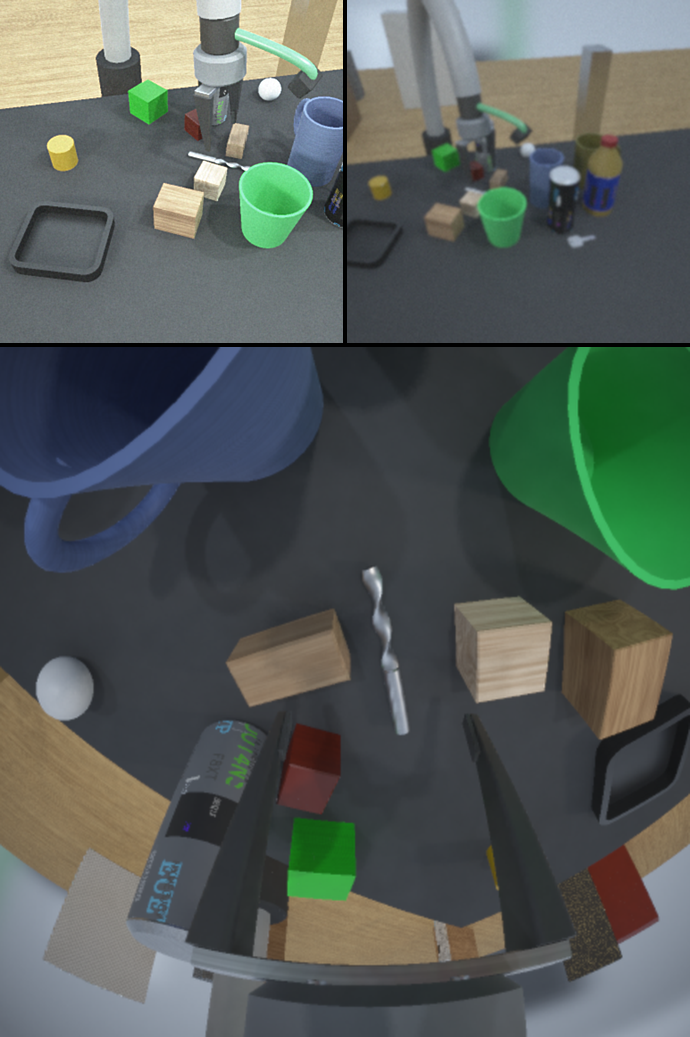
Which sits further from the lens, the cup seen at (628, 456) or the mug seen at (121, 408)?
I'd go with the cup.

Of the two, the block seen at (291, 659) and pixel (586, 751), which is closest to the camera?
The block seen at (291, 659) is nearer.

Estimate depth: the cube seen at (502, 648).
141 mm, roughly.

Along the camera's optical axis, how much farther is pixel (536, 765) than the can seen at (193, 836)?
Approximately 100 mm.

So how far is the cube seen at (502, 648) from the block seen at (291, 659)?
About 93 mm apart.

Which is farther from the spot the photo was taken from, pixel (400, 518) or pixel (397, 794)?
Pixel (397, 794) is farther.

